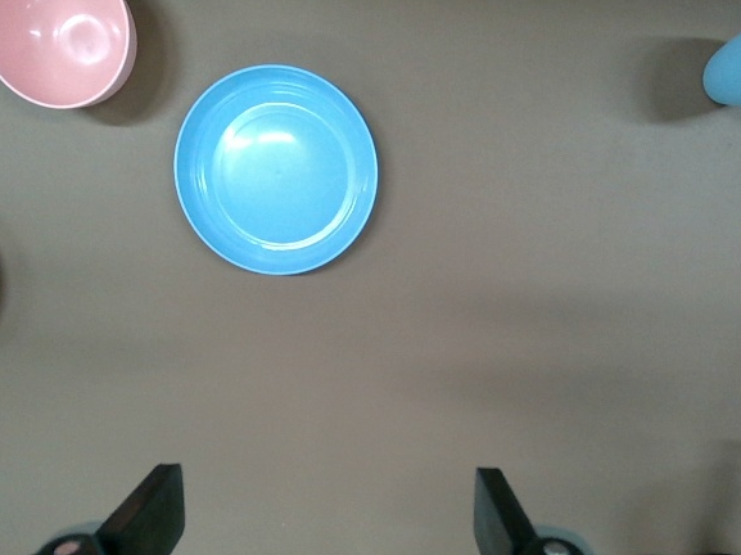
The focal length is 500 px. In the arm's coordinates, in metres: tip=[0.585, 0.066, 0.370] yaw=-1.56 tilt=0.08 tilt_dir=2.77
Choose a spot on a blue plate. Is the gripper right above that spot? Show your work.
Blue plate: pixel (276, 162)
Going straight down, the gripper lands at: (363, 289)
Offset right in the picture ≈ -0.085 m
Offset up in the picture ≈ 0.131 m
Picture right, in the arm's axes = (cos(yaw), sin(yaw)) = (cos(-1.56), sin(-1.56)) = (0.011, -1.000)
Picture up, in the arm's axes = (-sin(yaw), cos(yaw)) = (1.000, 0.011)
Move = offset right × picture right + offset up × picture up = -0.085 × (0.011, -1.000) + 0.131 × (1.000, 0.011) = (0.130, 0.086) m
New position = tip + move = (0.585, 0.066) + (0.130, 0.086) = (0.715, 0.152) m
Distance to move = √(0.130² + 0.086²) = 0.156 m
Lined up (within 0.02 m)? 0.156 ≥ 0.02, so no
